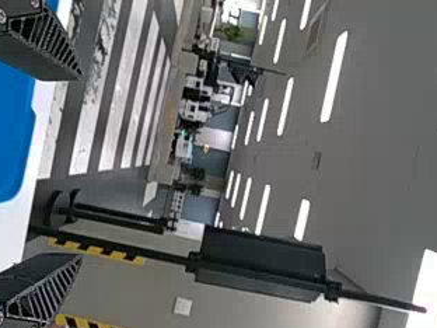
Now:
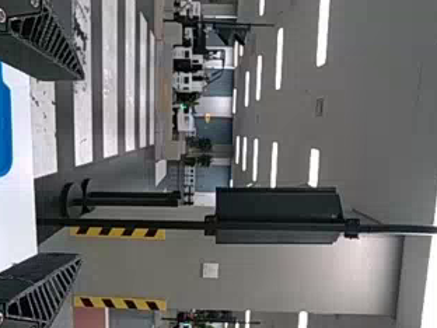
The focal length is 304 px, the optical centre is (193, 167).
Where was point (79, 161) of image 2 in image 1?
[73, 171]
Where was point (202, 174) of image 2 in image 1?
[190, 202]
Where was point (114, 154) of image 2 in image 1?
[108, 169]
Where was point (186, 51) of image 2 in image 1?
[198, 81]
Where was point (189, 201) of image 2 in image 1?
[172, 226]
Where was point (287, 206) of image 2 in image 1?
[273, 257]
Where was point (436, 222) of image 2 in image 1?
[415, 300]
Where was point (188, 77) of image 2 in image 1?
[194, 106]
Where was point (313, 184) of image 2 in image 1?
[299, 236]
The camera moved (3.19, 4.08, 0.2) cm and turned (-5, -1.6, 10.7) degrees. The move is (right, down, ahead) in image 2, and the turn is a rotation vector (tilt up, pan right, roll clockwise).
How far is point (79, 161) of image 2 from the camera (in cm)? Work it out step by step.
Same point in image 1: (73, 171)
Lens distortion: small
With the camera's turn undone = (73, 171) rotated by (5, 1.6, -10.7) degrees = (83, 166)
Parallax in y = 166 − 161 = 5 px, too small to triangulate
Depth by eye ≈ 265.1 cm
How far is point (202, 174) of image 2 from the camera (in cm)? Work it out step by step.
Same point in image 1: (190, 202)
Lens distortion: small
With the camera's turn undone = (190, 202) rotated by (5, 1.6, -10.7) degrees = (202, 175)
Parallax in y = 175 − 174 = 1 px, too small to triangulate
Depth by eye ≈ 1149.9 cm
